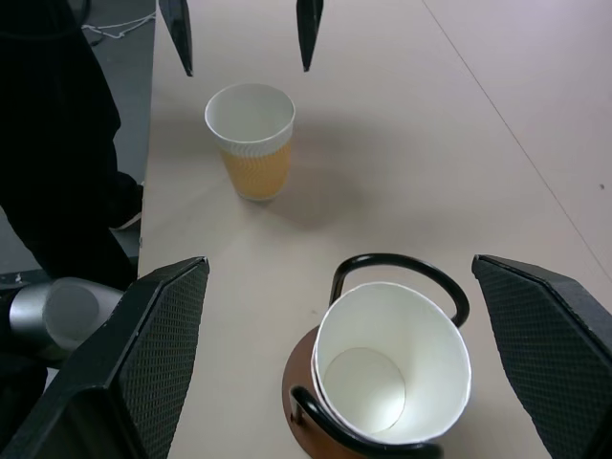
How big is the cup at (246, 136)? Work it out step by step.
Physical size ≈ 9.6 cm
Edge pixels: (241, 195), (252, 84)
Size in the image = √((252 - 241)² + (195 - 84)²) = 112 px
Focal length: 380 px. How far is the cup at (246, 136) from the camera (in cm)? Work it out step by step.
Distance from the camera = focal length · physical size / size in the image = 380 · 9.6 / 112 = 32.6 cm
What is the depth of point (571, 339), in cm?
6.5
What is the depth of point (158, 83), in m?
0.430
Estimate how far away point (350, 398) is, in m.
0.257
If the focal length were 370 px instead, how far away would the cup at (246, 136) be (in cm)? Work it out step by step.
Distance from the camera = focal length · physical size / size in the image = 370 · 9.6 / 112 = 31.7 cm
